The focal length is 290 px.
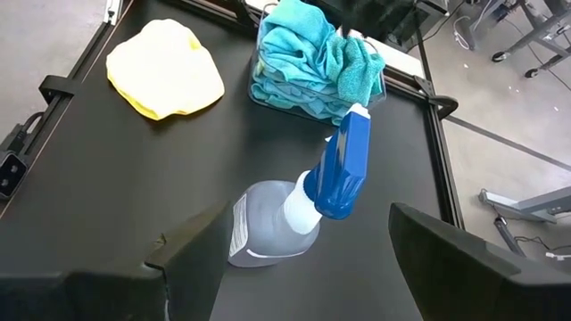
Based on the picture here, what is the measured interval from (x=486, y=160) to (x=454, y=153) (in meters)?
0.354

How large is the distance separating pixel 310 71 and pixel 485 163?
7.627 feet

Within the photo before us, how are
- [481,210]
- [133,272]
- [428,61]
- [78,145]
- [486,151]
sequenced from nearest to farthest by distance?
[133,272] → [78,145] → [481,210] → [486,151] → [428,61]

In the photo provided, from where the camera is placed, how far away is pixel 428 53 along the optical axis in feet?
8.762

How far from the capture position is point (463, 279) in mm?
68

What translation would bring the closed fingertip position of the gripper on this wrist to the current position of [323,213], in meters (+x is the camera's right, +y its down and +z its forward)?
(0.017, 0.021, 0.114)

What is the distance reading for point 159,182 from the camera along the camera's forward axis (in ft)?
1.371

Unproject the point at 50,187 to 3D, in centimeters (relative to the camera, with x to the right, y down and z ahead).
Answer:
(-30.0, 3.2, 36.2)

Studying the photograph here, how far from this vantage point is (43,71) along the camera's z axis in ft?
4.090

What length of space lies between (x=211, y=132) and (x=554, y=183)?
3191 mm

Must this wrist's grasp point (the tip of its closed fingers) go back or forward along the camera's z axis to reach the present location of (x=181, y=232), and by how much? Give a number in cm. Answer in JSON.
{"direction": "back", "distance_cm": 3.3}

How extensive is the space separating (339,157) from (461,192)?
212.2cm

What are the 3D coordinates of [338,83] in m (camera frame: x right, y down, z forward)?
(0.087, -0.135, 0.495)

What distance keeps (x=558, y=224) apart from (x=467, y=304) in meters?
3.105

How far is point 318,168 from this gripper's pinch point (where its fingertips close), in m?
0.134

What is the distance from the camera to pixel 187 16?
582 millimetres

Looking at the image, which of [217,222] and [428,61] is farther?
[428,61]

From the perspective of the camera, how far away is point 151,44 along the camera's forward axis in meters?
0.465

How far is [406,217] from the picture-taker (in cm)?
9.3

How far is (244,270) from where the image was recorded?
1.347ft

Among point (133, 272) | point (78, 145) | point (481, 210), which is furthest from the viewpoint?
point (481, 210)

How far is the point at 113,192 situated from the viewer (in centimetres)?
38.8

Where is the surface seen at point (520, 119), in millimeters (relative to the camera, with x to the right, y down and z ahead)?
(2256, -412, 2779)

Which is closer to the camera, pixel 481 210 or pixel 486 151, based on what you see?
pixel 481 210

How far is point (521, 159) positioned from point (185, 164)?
2.990 meters

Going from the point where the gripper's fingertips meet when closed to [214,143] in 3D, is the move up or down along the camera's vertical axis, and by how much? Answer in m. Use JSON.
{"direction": "up", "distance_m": 0.051}

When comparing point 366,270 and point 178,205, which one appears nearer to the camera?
point 178,205
